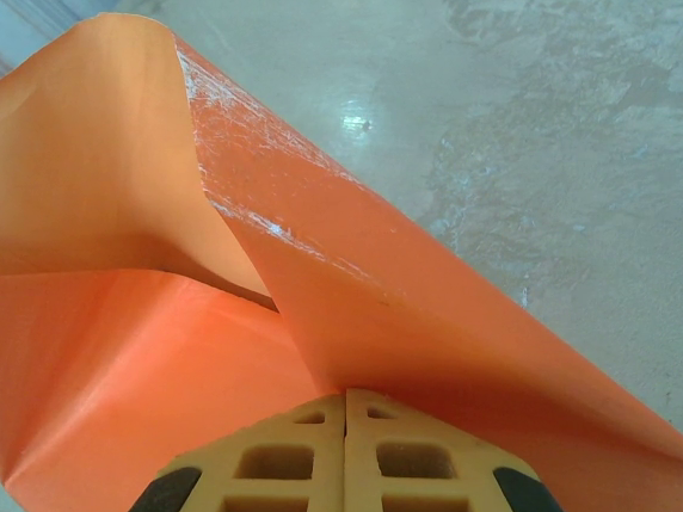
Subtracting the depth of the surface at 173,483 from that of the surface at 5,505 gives twenty-seven centimetres.
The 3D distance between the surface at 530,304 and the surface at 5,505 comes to thirty-seven centimetres.
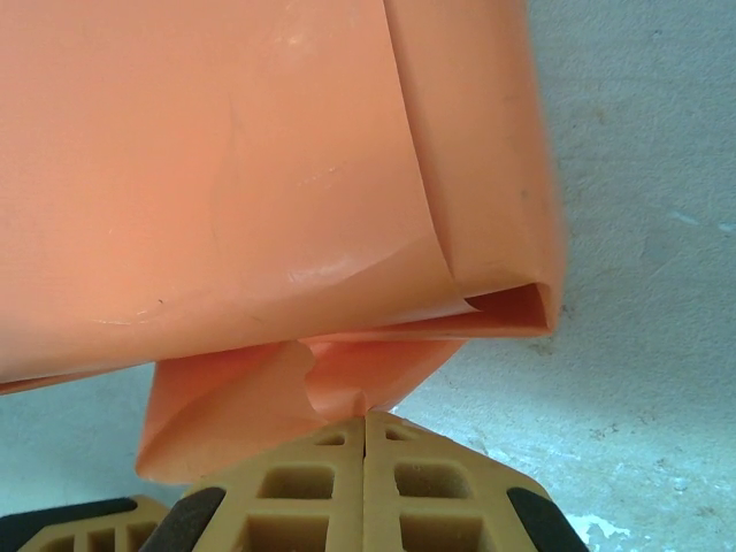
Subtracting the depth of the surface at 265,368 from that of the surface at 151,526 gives five centimetres.
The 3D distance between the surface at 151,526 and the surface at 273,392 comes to nine centimetres.
